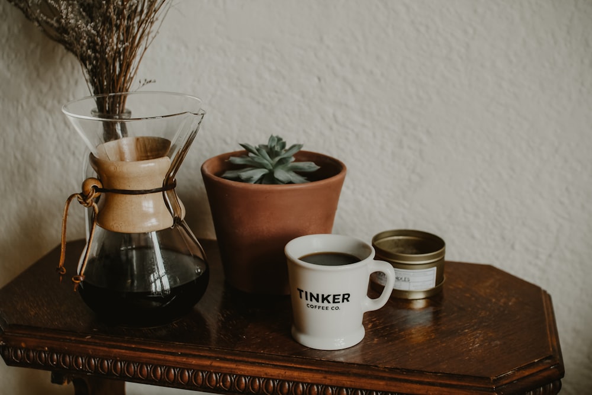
Q1. What's the end-to-end length of the glass carafe near (x=137, y=207)? Answer in a sentence.
A1. The maximum extent of the glass carafe near (x=137, y=207) is roughly 223 millimeters.

Q2. For a 80 millimeters opening, is the white ceramic mug near (x=332, y=289) narrow enough? True or false?
A2. False.

Q3. Does a 400 millimeters opening suffice to grasp the terracotta pot near (x=269, y=218) across its width? True or false?
A3. True.

Q4. Tell me the distance between the camera and the knotted leather cord near (x=89, y=202). Answer in a sentence.
A4. The knotted leather cord near (x=89, y=202) appears at a camera distance of 735 millimeters.

Q5. Looking at the gold metal tin near (x=411, y=262), how wide is it? Answer in a sentence.
A5. A grasp on the gold metal tin near (x=411, y=262) requires a jaw opening of about 84 millimeters.

Q6. Would the glass carafe near (x=137, y=207) make it through a 80 millimeters-wide passage? True or false?
A6. False.

Q7. Estimate how far from the lens the terracotta pot near (x=269, y=218) is. Answer in a sentence.
A7. The picture puts the terracotta pot near (x=269, y=218) at a depth of 779 millimeters.

Q8. What's the distance to the gold metal tin near (x=411, y=262) from the camera position? Answer in a sentence.
A8. The gold metal tin near (x=411, y=262) sits 792 millimeters from the camera.

